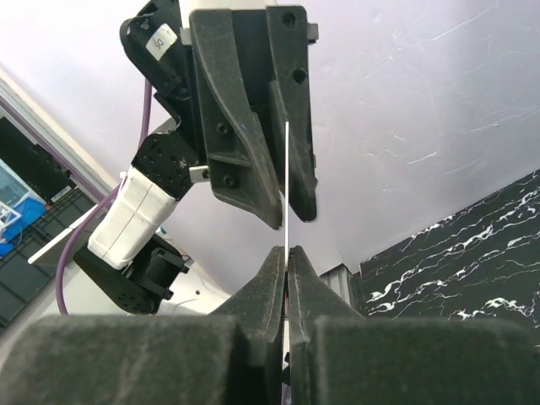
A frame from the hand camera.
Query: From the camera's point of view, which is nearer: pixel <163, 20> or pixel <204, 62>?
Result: pixel <204, 62>
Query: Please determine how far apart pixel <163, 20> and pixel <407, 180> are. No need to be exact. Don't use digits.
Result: fifty-nine centimetres
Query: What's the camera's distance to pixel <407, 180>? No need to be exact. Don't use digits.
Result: seventy-three centimetres
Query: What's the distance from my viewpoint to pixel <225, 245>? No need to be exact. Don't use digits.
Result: eighty-four centimetres
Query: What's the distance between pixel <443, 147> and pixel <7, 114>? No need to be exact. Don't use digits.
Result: eighty-one centimetres
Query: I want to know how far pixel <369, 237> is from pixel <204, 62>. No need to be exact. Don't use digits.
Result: sixty-eight centimetres
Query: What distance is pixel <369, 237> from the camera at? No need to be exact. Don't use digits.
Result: eighty centimetres
